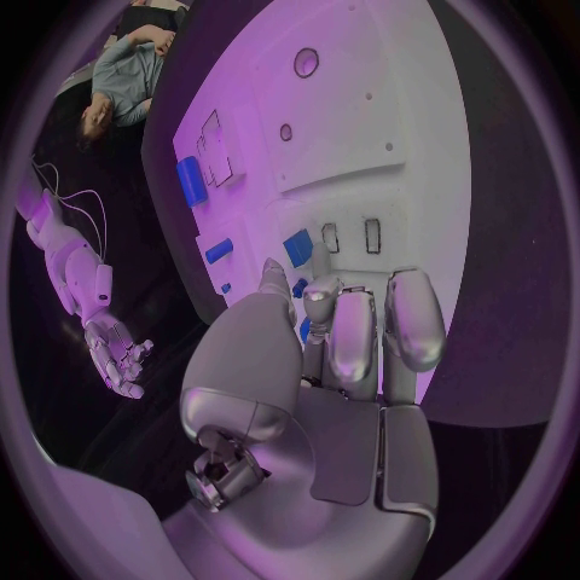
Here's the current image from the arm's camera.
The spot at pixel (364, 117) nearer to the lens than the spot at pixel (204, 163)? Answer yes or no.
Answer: yes
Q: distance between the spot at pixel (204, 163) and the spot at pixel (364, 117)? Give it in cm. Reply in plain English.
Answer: About 21.0cm, straight-line.
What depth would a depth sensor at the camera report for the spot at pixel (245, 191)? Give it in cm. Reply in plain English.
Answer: About 18.0cm from the camera.
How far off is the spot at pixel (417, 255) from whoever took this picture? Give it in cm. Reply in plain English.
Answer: Around 10.9cm.
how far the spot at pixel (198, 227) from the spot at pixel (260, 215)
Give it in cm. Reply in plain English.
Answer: About 18.0cm.
